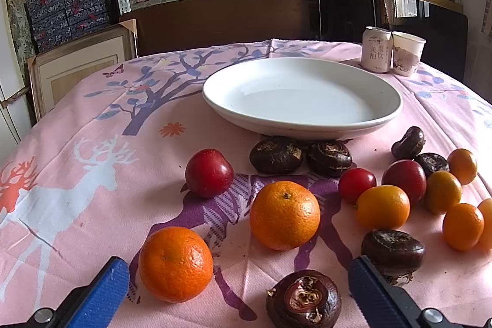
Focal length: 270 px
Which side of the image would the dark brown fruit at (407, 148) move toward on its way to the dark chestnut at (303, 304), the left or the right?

left

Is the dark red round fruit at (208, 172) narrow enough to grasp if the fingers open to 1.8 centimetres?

no

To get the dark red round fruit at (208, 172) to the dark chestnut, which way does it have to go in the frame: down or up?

down

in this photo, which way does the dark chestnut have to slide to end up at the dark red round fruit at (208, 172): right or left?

left

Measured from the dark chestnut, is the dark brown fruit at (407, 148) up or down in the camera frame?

up

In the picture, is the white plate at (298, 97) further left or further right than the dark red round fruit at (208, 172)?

right

